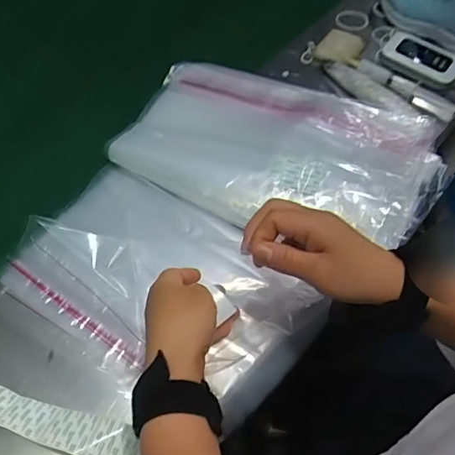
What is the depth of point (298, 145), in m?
0.51
